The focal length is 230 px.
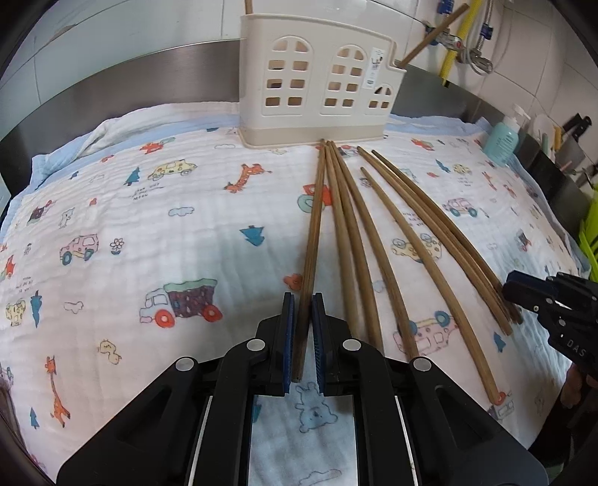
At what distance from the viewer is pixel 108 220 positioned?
0.144 metres

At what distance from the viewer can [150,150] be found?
0.209 metres

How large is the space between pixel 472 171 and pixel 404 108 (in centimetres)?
19.8

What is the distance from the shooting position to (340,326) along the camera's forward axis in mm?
93

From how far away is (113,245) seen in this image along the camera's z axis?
5.17 inches

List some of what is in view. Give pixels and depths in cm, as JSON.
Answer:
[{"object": "printed cloth", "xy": [112, 209], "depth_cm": 15.1}, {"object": "cream holder", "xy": [318, 79], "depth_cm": 18.1}]

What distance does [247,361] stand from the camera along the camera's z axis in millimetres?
69

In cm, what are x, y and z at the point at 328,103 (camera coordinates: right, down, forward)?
(2.8, -14.4, 20.9)

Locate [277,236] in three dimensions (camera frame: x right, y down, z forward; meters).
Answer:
(-0.016, -0.003, 0.157)

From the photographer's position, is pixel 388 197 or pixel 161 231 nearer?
pixel 161 231

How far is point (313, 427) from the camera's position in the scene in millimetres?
86

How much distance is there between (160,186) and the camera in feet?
0.571

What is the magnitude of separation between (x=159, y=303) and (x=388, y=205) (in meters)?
0.188

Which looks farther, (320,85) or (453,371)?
(320,85)

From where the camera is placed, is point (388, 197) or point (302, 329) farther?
point (388, 197)

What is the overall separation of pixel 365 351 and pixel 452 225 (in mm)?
164

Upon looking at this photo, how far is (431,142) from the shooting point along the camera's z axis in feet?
1.041

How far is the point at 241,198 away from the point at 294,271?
7.6 centimetres
